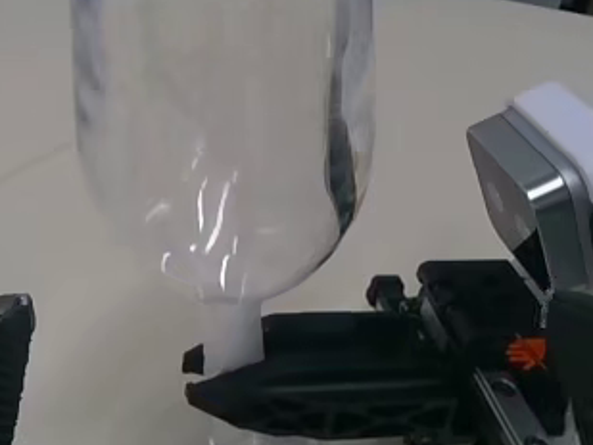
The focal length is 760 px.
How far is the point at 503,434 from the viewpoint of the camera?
0.664 ft

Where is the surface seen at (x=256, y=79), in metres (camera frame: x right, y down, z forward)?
(-0.008, -0.028, 0.152)

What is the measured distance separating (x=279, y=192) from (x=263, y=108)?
0.020 metres

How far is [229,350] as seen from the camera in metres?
0.213

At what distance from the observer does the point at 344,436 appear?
226 mm

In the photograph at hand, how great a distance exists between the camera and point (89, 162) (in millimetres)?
170

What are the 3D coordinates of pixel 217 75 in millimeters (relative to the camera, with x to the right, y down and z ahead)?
(-16, -29, 150)

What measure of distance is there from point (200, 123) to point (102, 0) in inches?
1.21

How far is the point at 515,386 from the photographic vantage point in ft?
0.700

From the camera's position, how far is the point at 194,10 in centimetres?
14.3

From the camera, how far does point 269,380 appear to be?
0.216 meters

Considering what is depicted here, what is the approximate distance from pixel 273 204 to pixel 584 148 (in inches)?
3.18

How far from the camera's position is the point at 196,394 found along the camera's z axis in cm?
22.0

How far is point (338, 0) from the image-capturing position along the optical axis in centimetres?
15.4

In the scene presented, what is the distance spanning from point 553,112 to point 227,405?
0.395 feet

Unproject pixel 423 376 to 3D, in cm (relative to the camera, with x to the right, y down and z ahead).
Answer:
(3.7, 4.5, 22.4)

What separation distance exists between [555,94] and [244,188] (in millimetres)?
101
